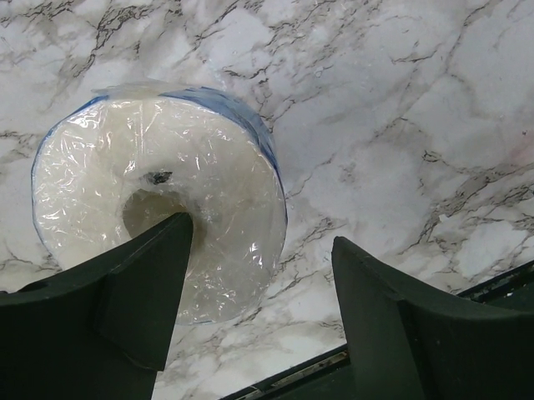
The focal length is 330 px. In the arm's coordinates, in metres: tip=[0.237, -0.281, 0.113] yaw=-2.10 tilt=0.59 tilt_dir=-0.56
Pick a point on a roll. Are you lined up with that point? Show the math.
Roll: at (142, 156)
Spot straight below the gripper: (255, 245)
Error right in the picture ≈ -0.045 m
Error up in the picture ≈ 0.042 m
Picture right, in the arm's axes = (cos(yaw), sin(yaw)) = (cos(-2.10), sin(-2.10)) = (-0.505, -0.863)
Picture up, in the arm's axes = (-sin(yaw), cos(yaw)) = (0.863, -0.505)
Move = error right × picture right + error up × picture up = -0.045 × (-0.505, -0.863) + 0.042 × (0.863, -0.505) = (0.059, 0.018) m
Target = tip + move = (0.237, -0.281) + (0.059, 0.018) = (0.296, -0.263) m
Distance to move = √(0.059² + 0.018²) = 0.062 m
Lined up (within 0.02 m)? 0.062 ≥ 0.02, so no
